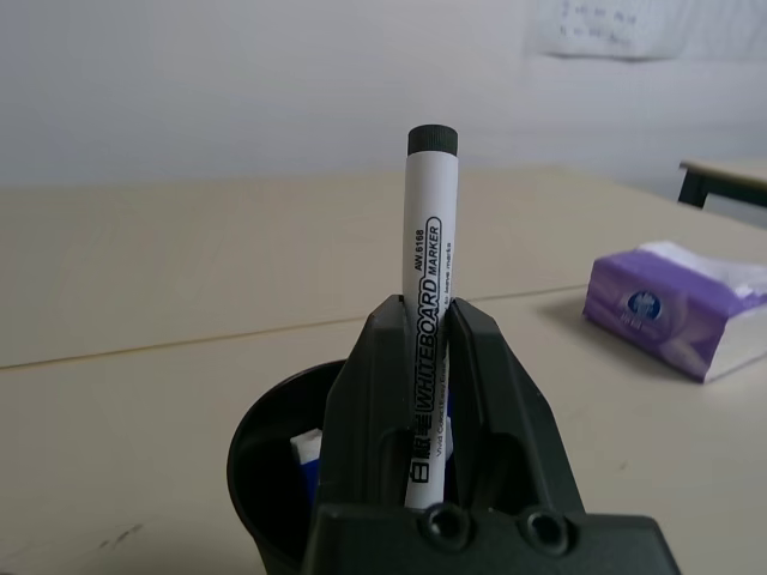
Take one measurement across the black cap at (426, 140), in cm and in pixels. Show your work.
Real span ≈ 1.2 cm
Opposite edges: (409, 140), (457, 140)
Apparent span = 457 - 409 = 48 px
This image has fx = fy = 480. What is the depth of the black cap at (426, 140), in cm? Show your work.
Depth = focal length * real span / apparent span = 480 * 1.2 / 48 = 12.0 cm
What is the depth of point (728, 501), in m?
0.253
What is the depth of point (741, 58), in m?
1.459
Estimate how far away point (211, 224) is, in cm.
62.4
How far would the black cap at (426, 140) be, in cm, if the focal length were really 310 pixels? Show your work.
Depth = focal length * real span / apparent span = 310 * 1.2 / 48 = 7.8 cm
